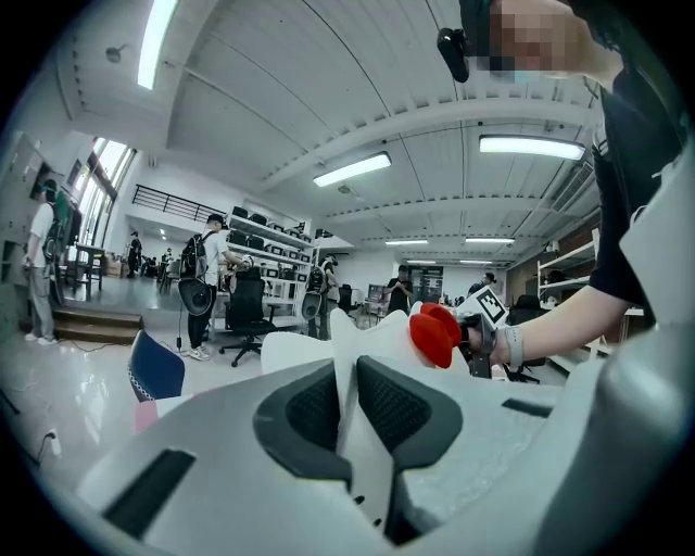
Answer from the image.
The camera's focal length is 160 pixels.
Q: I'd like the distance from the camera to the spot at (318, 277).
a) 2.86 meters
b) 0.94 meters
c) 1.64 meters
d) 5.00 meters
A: a
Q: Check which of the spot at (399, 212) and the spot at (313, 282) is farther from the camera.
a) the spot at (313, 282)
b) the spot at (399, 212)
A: b
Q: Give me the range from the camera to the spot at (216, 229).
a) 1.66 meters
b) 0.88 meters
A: a
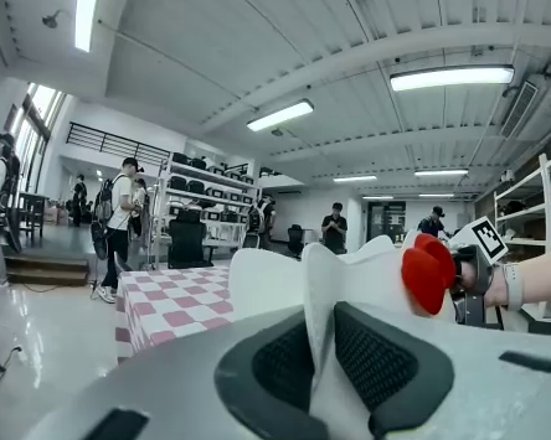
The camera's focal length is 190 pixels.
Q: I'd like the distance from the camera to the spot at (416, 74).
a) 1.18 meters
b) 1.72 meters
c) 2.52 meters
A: a
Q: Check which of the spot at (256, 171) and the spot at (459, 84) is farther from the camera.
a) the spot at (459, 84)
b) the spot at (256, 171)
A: b
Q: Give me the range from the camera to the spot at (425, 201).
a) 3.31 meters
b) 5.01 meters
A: b
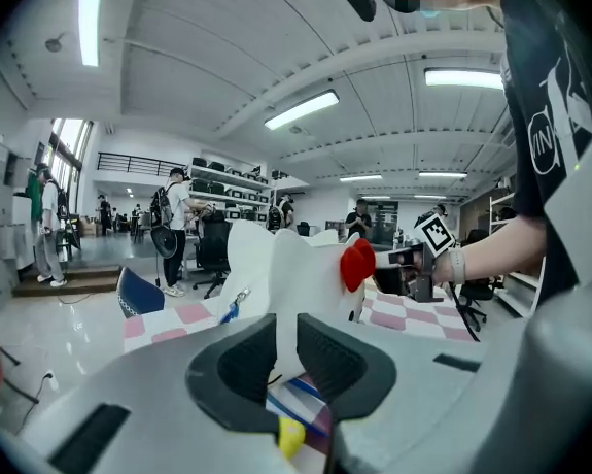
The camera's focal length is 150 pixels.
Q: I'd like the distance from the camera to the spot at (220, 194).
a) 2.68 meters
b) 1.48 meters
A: a
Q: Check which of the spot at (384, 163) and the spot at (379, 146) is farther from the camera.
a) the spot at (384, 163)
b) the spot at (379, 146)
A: a
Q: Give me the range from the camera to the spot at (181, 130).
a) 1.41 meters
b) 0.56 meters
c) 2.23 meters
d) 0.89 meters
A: c
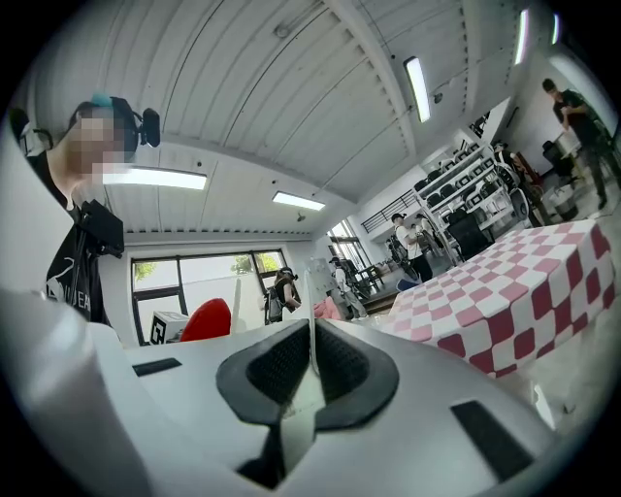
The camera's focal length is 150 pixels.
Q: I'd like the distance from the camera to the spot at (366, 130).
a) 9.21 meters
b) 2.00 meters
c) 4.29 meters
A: b
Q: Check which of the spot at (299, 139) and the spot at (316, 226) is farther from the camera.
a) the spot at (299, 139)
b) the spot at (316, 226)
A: b
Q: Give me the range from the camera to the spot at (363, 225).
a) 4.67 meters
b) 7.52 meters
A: b
